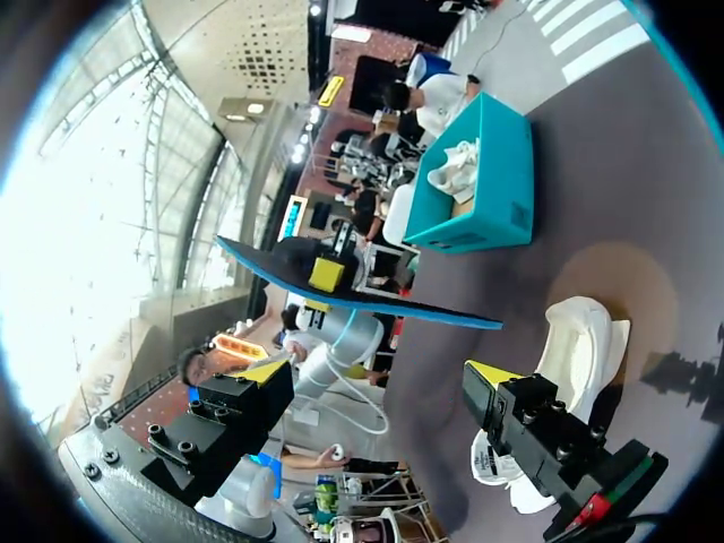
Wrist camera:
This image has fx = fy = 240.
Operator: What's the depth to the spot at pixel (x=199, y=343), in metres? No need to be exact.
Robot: Roughly 4.89 metres.
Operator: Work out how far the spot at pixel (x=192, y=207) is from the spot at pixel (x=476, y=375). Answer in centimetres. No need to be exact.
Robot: Roughly 692 centimetres.
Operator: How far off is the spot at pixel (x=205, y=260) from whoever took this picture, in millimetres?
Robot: Roughly 5382 millimetres.
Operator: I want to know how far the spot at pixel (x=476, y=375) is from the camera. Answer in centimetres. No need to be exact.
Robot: Roughly 10 centimetres.
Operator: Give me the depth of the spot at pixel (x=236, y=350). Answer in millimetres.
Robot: Roughly 4220 millimetres.
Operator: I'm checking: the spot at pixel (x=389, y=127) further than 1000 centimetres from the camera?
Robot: No.
